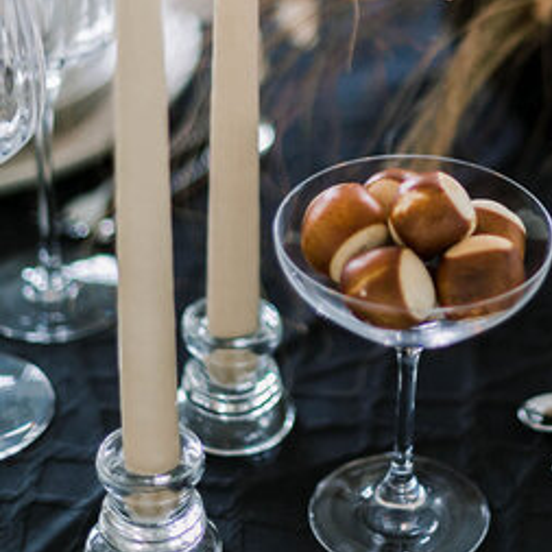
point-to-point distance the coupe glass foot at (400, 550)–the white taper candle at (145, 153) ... 0.192 m
